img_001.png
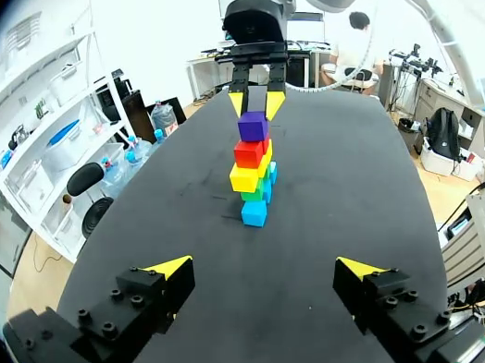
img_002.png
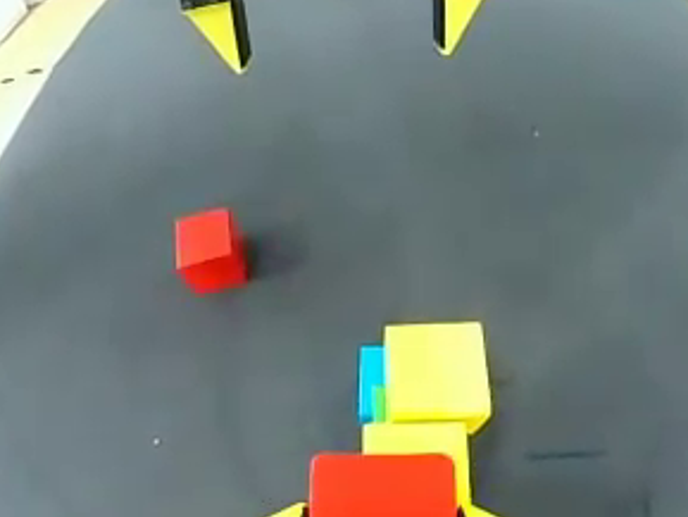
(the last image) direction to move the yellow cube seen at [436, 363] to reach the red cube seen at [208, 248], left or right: left
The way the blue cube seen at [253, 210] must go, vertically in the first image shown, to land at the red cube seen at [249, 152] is up.
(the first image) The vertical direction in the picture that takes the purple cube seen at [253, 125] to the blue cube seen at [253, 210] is down.
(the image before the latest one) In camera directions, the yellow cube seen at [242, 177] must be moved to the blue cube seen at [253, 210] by 1.1 centimeters right, 4.5 centimeters down and 3.3 centimeters forward.
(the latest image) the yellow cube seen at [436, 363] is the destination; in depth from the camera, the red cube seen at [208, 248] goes closer
